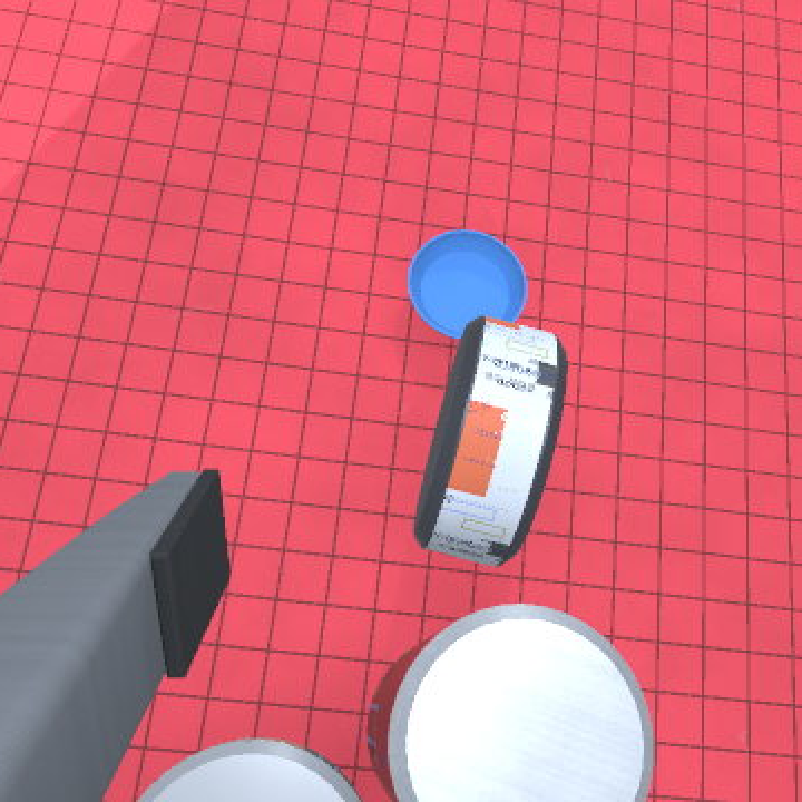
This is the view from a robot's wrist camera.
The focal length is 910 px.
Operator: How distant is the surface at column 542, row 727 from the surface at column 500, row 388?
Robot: Roughly 10.6 centimetres
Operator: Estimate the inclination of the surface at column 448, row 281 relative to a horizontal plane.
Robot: Roughly 0 degrees
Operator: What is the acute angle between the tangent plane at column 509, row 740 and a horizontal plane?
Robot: Roughly 0 degrees
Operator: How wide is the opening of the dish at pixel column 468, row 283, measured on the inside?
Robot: Roughly 4.8 centimetres
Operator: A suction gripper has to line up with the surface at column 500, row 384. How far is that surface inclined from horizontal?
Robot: Roughly 8 degrees
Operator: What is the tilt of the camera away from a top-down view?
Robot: Roughly 19 degrees
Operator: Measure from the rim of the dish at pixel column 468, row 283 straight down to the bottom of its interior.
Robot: Roughly 0.8 centimetres
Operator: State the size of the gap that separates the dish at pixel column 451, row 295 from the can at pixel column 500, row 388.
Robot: Roughly 1.7 centimetres
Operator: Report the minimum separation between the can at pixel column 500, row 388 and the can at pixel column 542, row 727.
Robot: Roughly 2.1 centimetres
